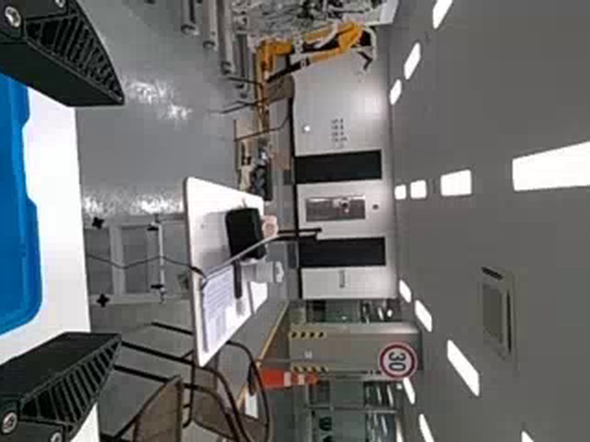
Is the spot at pixel (554, 323) nearer the camera than the spot at pixel (43, 310) is?
nope
depth of the spot at pixel (555, 113)
Tell me briefly.
I'd estimate 2.92m.
Could you work out the distance between the spot at pixel (552, 267) and the spot at pixel (43, 310)? Tell me briefly.
Best guess: 3.42m.
Looking at this photo, what's the depth of the spot at pixel (334, 210)? Tell me briefly.
Roughly 8.09m from the viewpoint.
What's the depth of the spot at pixel (552, 267) in this frame? Tell me briefly.
3.07m.
Is it the spot at pixel (436, 26) or the spot at pixel (463, 96) that's farther from the camera? Tell me briefly.
The spot at pixel (436, 26) is further.
Between the spot at pixel (463, 96) and the spot at pixel (334, 210), how far is it? Tell me briefly.
It's about 3.74m.
